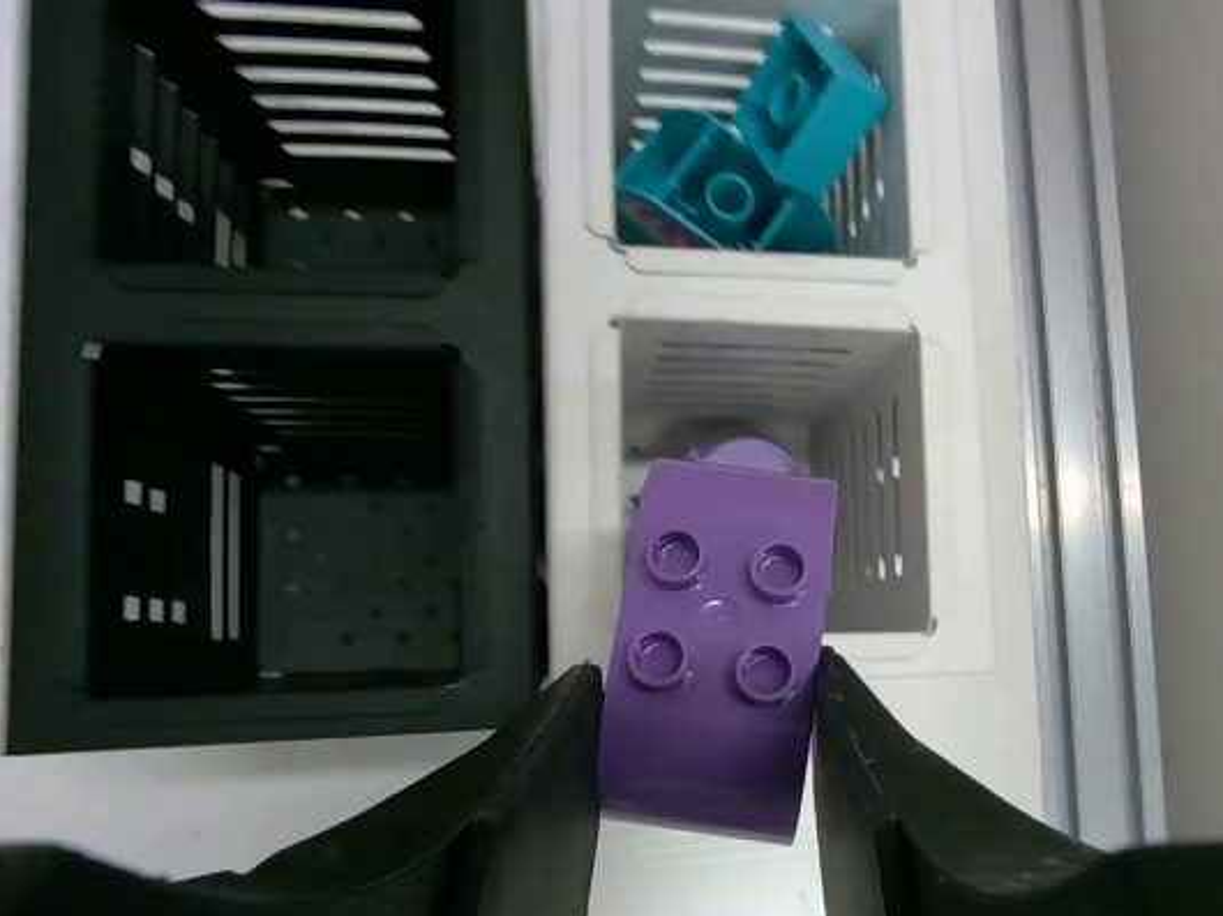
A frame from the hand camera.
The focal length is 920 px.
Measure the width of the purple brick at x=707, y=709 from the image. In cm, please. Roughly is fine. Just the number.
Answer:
3
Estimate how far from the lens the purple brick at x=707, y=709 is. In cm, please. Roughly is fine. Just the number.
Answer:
13
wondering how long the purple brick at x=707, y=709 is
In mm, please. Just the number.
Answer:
56
